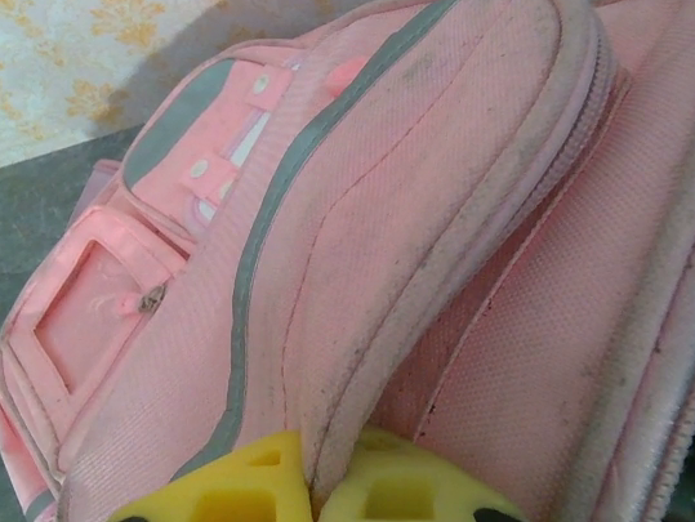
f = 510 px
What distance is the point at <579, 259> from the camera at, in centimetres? 9.0 centimetres
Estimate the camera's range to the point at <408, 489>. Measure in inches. 2.8 inches
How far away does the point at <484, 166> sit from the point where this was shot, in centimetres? 8.5 centimetres
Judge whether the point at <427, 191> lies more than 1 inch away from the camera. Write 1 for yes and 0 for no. 1
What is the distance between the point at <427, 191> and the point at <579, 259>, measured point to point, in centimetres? 2.9 centimetres
